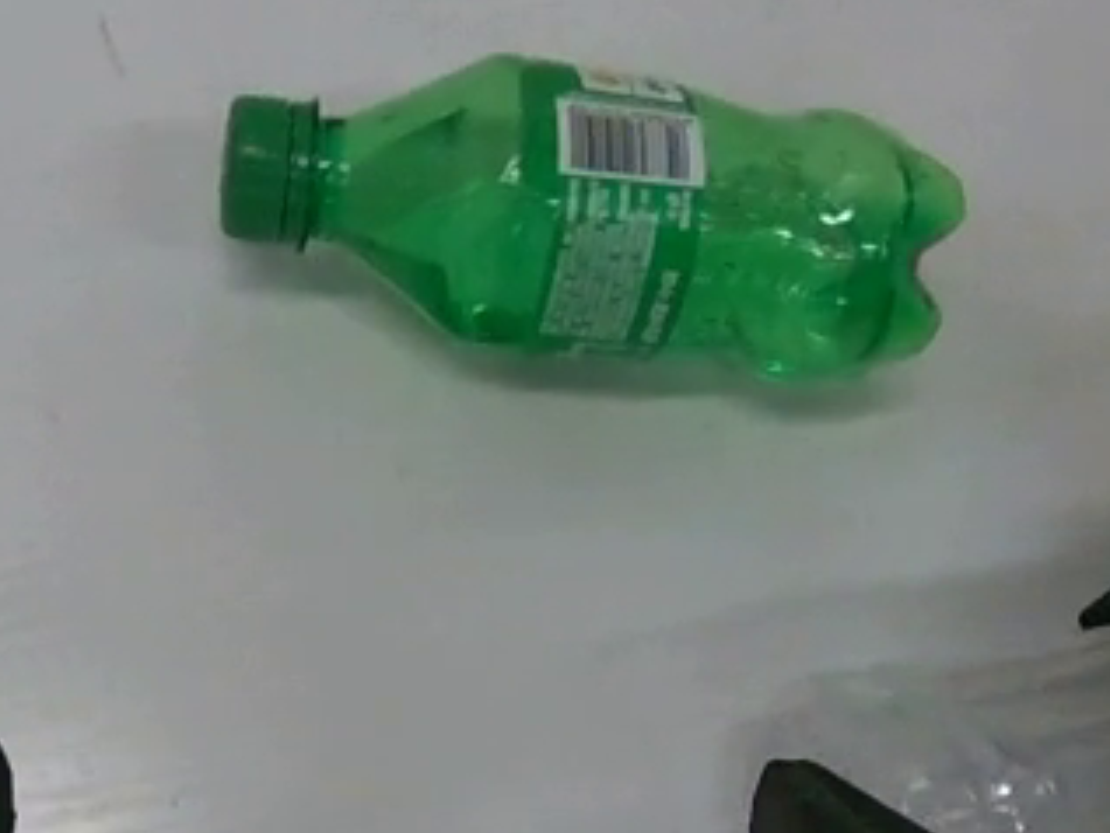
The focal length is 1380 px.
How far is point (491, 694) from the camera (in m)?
0.308
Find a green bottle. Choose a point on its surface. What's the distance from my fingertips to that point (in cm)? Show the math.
Where the fingertips would meet: pixel (374, 779), depth ≈ 14.9 cm
Green bottle: pixel (558, 208), depth ≈ 27.6 cm
Ahead = object depth - fingertip depth = 27.6 - 14.9 = 12.7 cm
Right of the fingertips ≈ 3.2 cm
Down from the fingertips ≈ -10.1 cm
Distance = √(ahead² + right² + down²) = √(12.7² + 3.2² + (-10.1)²) = 16.5 cm
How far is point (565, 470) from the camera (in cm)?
32.4
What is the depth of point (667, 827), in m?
0.310
